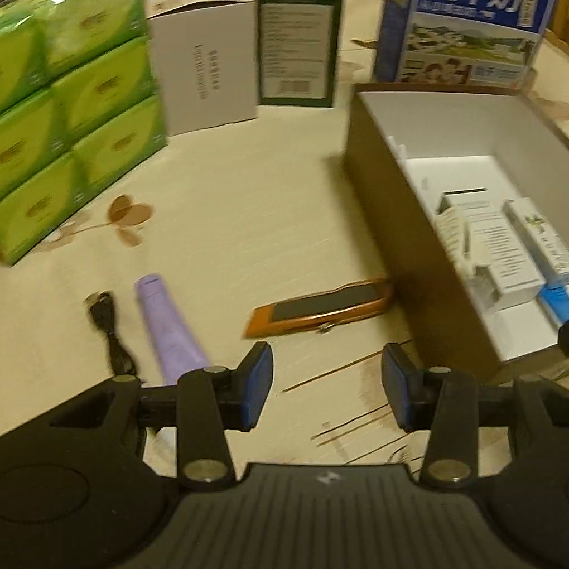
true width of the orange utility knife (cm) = 3
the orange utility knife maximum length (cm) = 14
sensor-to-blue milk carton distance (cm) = 46
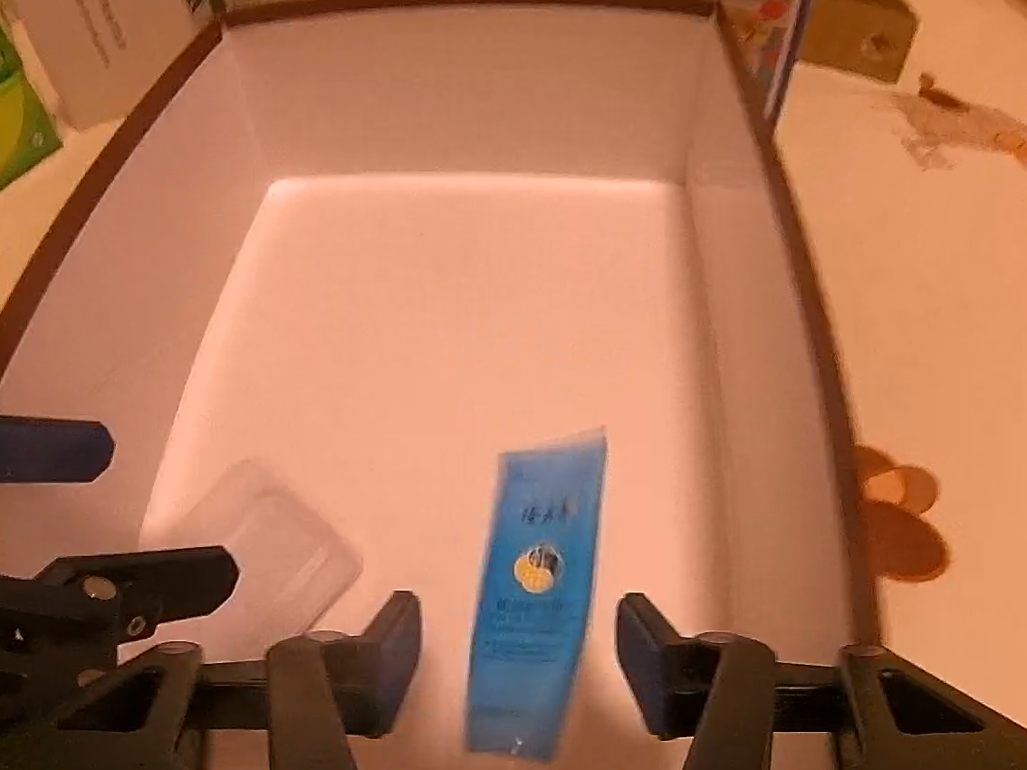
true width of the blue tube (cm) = 4
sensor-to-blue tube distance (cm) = 23
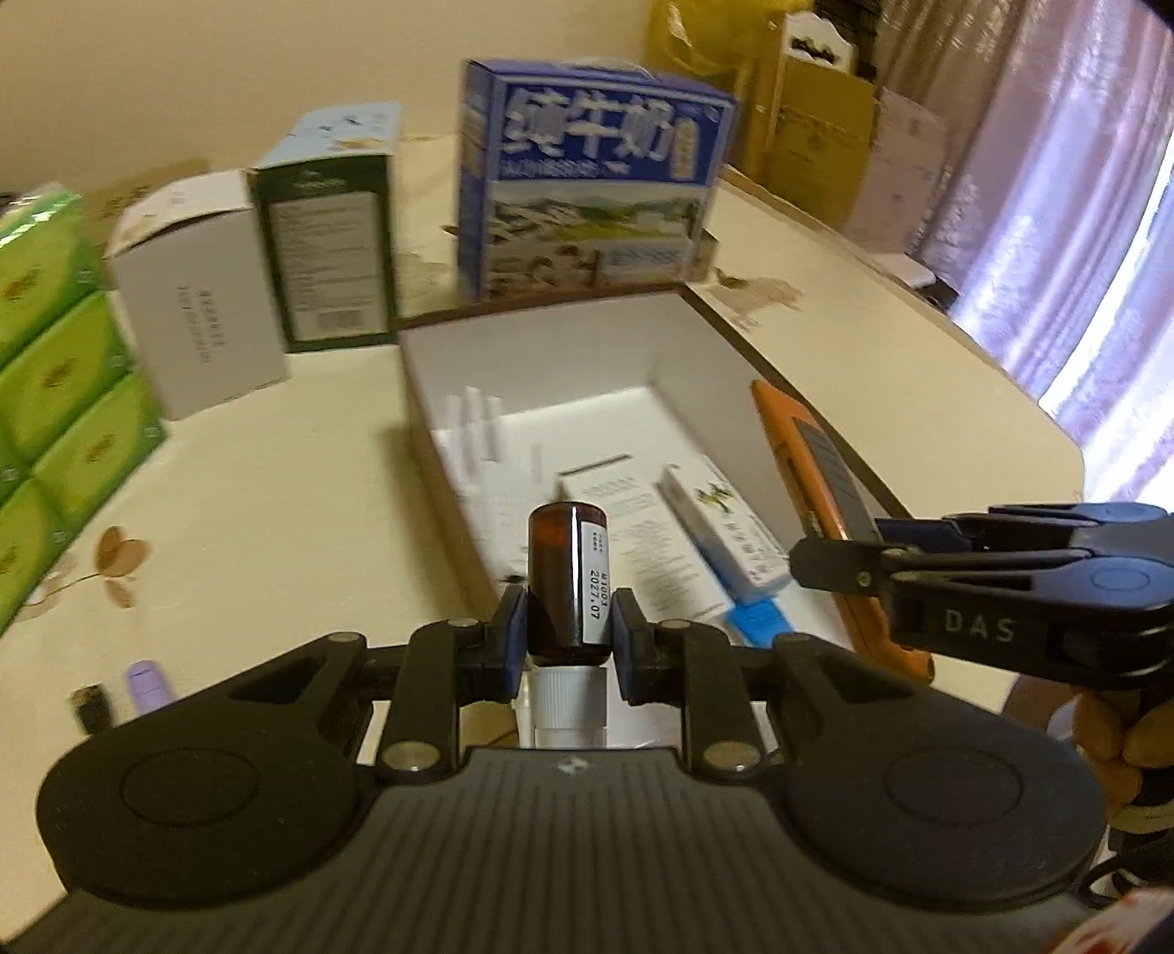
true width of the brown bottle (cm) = 2
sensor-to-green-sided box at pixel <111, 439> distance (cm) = 34
